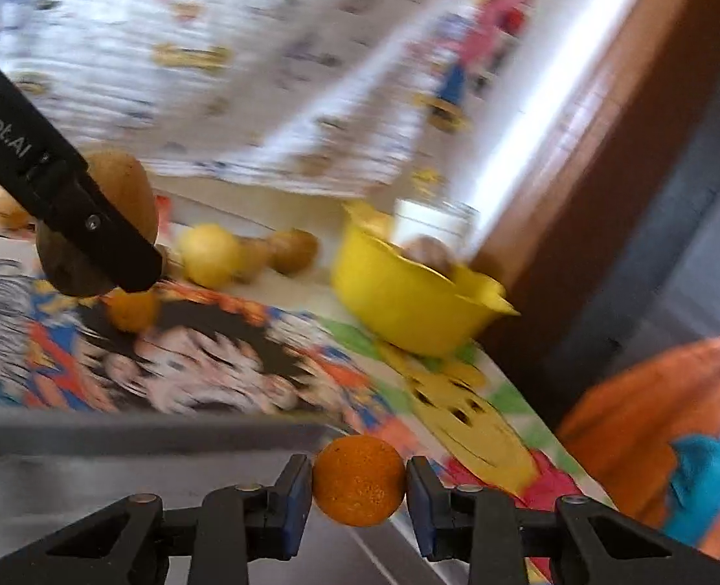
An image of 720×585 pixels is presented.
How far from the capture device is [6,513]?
141 mm

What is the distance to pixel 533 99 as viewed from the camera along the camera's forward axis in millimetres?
634

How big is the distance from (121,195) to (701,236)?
2.496 feet

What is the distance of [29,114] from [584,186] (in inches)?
24.52

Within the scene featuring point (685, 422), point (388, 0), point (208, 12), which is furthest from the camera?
point (685, 422)

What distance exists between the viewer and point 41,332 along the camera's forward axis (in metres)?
0.24

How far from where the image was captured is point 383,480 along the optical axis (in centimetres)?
12.9

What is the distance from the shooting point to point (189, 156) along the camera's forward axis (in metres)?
0.46

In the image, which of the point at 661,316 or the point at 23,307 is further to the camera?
the point at 661,316

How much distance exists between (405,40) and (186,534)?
532 millimetres

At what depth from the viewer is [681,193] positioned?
2.126 feet

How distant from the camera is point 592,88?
0.56 m

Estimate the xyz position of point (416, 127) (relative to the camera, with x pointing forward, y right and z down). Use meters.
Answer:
(0.556, 0.067, -0.199)

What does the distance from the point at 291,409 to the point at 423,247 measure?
7.92 inches

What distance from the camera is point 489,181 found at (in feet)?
2.18

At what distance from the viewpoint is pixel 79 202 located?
0.13m

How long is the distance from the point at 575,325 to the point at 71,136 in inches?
29.53

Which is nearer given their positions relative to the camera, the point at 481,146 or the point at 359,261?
the point at 359,261

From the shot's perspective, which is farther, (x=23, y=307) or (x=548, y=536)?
(x=23, y=307)

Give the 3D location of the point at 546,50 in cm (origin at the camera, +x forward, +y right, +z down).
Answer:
(60.5, 26.6, -35.9)

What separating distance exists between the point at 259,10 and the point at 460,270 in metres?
0.38

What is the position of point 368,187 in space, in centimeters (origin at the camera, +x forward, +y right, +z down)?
(57.6, 1.0, -12.7)

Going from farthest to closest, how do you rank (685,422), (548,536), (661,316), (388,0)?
(661,316), (685,422), (388,0), (548,536)
